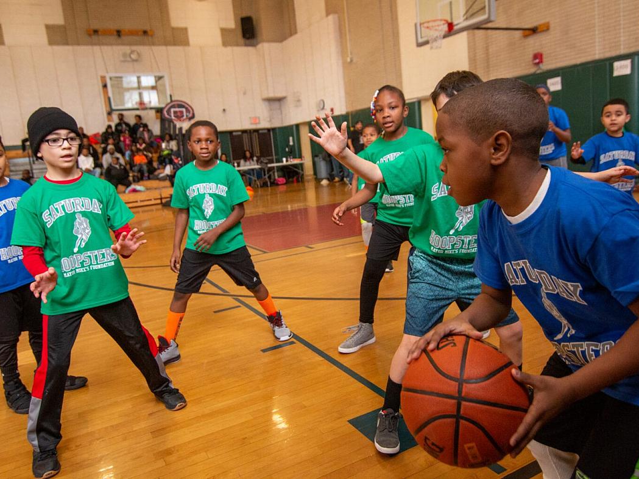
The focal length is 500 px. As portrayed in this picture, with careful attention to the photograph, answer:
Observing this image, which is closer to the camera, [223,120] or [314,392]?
[314,392]

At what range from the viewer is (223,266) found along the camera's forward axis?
3603 millimetres

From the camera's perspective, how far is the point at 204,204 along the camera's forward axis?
3520mm

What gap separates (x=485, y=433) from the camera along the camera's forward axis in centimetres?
132

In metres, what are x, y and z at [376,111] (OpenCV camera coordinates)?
(0.36, -0.82, 3.17)

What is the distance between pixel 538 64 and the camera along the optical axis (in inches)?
416

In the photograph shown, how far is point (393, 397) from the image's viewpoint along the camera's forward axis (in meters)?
2.27

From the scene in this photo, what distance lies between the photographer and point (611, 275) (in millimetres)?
1077

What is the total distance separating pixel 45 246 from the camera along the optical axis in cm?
249

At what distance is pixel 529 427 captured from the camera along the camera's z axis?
1.07 metres

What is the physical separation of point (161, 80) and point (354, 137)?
8.74 m

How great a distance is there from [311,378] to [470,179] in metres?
2.08

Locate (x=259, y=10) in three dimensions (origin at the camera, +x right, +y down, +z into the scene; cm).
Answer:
(-251, -958, 2097)

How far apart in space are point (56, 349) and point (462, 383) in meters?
1.96

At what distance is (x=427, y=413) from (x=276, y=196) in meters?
13.6

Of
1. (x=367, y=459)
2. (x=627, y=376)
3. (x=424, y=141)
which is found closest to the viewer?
(x=627, y=376)

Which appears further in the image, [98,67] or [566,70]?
[98,67]

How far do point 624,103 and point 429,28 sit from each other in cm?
741

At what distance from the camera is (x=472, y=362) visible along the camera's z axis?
140 centimetres

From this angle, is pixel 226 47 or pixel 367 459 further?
pixel 226 47

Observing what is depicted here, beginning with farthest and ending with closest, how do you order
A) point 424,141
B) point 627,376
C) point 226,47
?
point 226,47
point 424,141
point 627,376

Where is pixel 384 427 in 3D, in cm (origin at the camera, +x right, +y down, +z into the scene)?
(29, 84, 224)

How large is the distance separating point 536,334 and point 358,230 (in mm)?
4681
